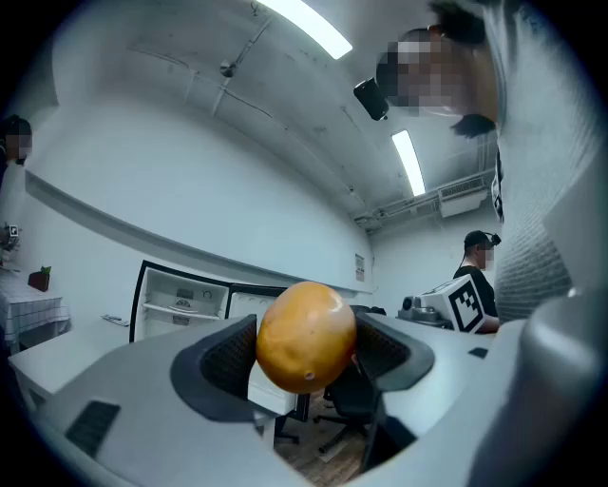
distance camera the spot at x=183, y=282
(in metres) Answer: 0.63 metres
The spot at x=226, y=155: more than 0.7 metres from the lens or not? Return a boolean. Answer: true
The spot at x=392, y=205 to the spot at x=183, y=282, how far, in metres? Answer: 3.57 metres
What's the camera's distance to the spot at x=414, y=280, in metres? Answer: 2.54 metres
What's the length of the vector from the spot at x=414, y=280 to the spot at x=298, y=243, in metres? Answer: 2.59 metres
Measure how far the spot at x=226, y=155 and the spot at x=330, y=231 are from each other. (in metres) Answer: 1.91 metres
